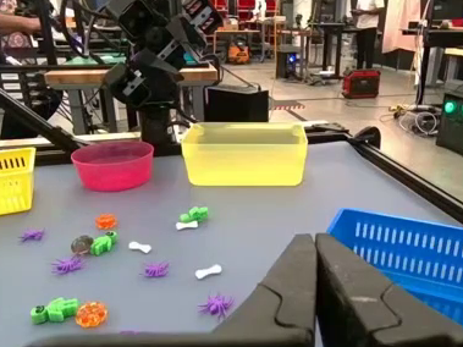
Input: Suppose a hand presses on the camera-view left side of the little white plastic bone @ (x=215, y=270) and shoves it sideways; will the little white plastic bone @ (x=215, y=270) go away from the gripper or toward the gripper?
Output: Toward the gripper
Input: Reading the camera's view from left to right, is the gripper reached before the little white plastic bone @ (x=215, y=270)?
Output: No
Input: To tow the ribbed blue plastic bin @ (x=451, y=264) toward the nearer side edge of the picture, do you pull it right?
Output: Yes
